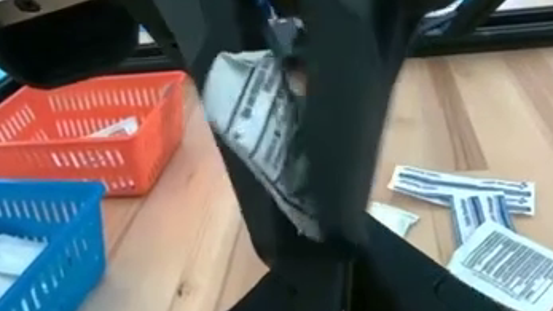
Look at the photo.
**Question:** For this image, determine the depth of the packet at x=301, y=208. Round it. Use a full sentence.
**Answer:** The depth of the packet at x=301, y=208 is 4 inches.

**Question:** What depth would a depth sensor at the camera report for point x=445, y=227? Round it. Use a full sentence.
**Answer:** Point x=445, y=227 has a depth from the camera of 12 inches.

**Question:** Camera-to-point x=297, y=174 range? Round it. Use a full sentence.
**Answer:** In this image, the depth of point x=297, y=174 is roughly 4 inches.

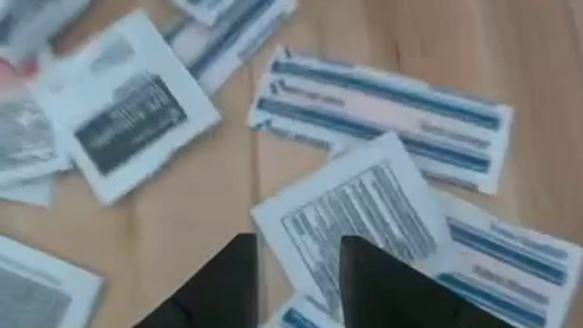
**Question:** For this image, determine the depth of the white packet at x=297, y=260. Round it. Use a full sentence.
**Answer:** The depth of the white packet at x=297, y=260 is 7 inches.

**Question:** What depth would a depth sensor at the camera report for point x=466, y=156? Round it. Use a full sentence.
**Answer:** Point x=466, y=156 has a depth from the camera of 8 inches.

**Question:** Camera-to-point x=152, y=19 range? Round it. Use a full sentence.
**Answer:** In this image, the depth of point x=152, y=19 is roughly 8 inches.

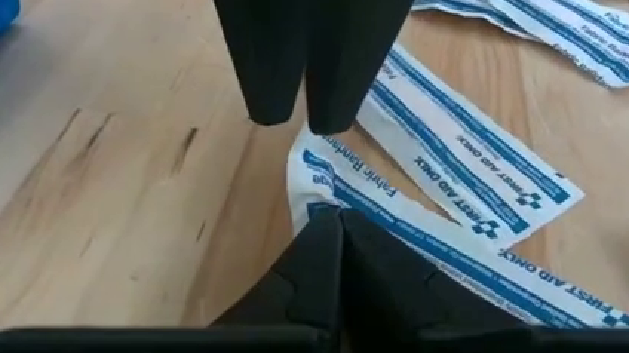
**Question:** For this image, determine the depth of the blue-striped packet at x=471, y=255. Round it. Use a full sentence.
**Answer:** The depth of the blue-striped packet at x=471, y=255 is 4 inches.

**Question:** What depth would a depth sensor at the camera report for point x=592, y=196? Round it. Use a full sentence.
**Answer:** Point x=592, y=196 has a depth from the camera of 5 inches.

**Question:** Camera-to-point x=114, y=135 range? Round it. Use a full sentence.
**Answer:** In this image, the depth of point x=114, y=135 is roughly 5 inches.

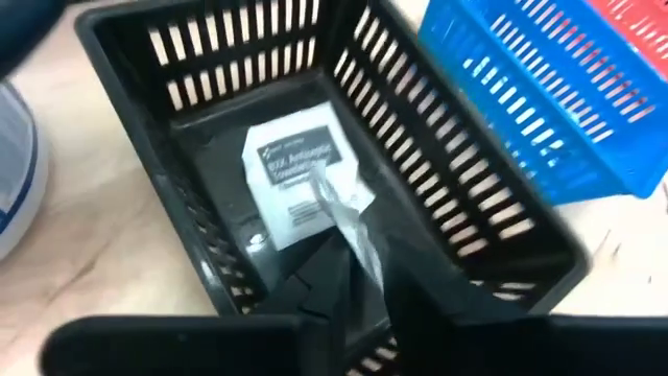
**Question:** For this image, determine the depth of the black tray at x=449, y=198. Round it. Use a full sentence.
**Answer:** The depth of the black tray at x=449, y=198 is 6 inches.

**Question:** What depth would a depth sensor at the camera report for point x=292, y=92? Round it. Use a full sentence.
**Answer:** Point x=292, y=92 has a depth from the camera of 7 inches.

**Question:** Camera-to-point x=532, y=172 range? Round it. Use a full sentence.
**Answer:** In this image, the depth of point x=532, y=172 is roughly 8 inches.

